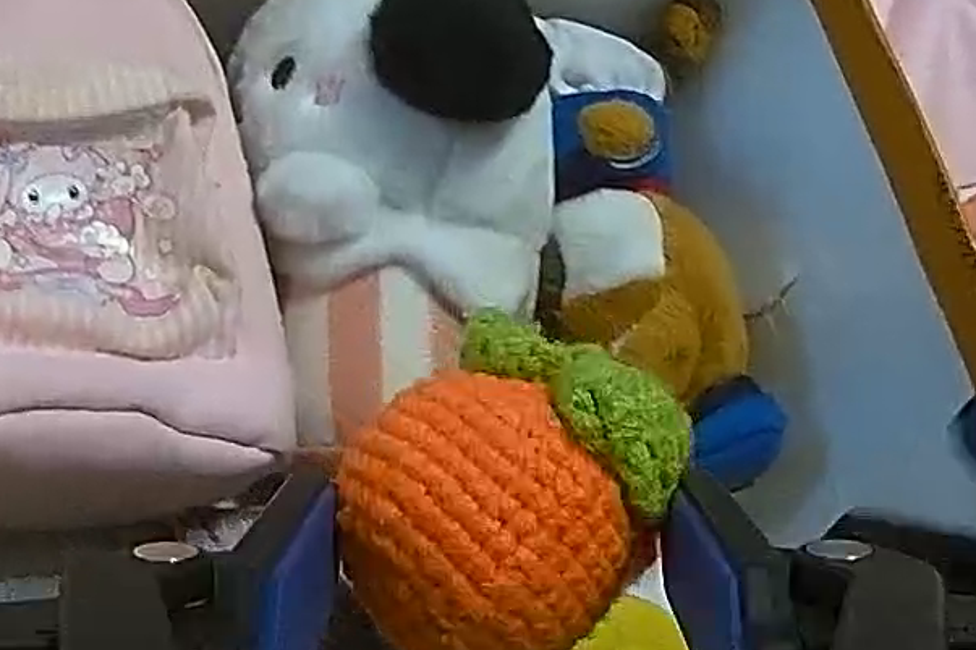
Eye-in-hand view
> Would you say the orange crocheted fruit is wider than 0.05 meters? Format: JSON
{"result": false}
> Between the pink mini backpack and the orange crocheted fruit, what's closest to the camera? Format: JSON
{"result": "orange crocheted fruit"}
